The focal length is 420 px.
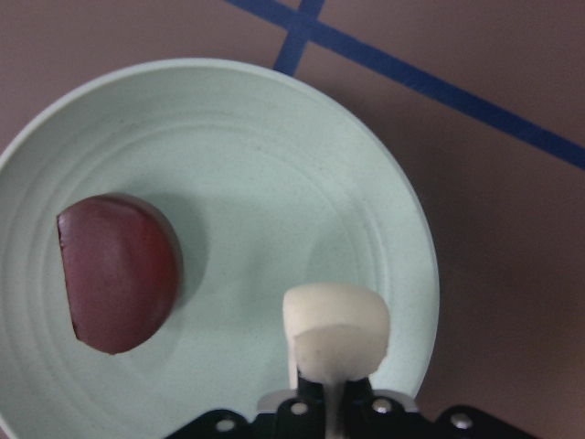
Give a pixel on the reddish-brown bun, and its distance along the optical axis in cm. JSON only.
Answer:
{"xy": [117, 272], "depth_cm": 17.1}

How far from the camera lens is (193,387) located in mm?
201

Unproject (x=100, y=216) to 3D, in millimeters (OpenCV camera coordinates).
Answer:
(-80, -1, 173)

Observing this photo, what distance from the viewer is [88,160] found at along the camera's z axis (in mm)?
187

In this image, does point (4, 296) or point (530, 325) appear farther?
point (530, 325)

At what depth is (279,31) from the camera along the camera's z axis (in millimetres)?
193

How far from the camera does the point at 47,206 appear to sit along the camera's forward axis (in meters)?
0.187

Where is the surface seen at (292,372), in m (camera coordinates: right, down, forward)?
(-0.002, 0.057, 0.156)

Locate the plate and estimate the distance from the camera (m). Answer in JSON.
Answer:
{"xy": [274, 165], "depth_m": 0.195}

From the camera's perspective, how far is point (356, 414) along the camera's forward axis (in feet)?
0.378

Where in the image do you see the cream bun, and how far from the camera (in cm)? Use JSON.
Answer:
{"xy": [335, 331], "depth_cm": 13.8}

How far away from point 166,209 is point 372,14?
13.0 cm

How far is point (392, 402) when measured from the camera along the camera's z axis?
114 millimetres

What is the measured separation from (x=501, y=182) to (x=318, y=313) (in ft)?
0.397

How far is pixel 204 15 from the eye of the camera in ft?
0.626

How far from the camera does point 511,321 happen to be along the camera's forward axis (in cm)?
21.0

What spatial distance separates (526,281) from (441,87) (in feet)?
0.340

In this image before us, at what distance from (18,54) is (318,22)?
13.6 centimetres

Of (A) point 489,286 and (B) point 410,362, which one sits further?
(A) point 489,286

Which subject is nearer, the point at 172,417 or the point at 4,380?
the point at 4,380
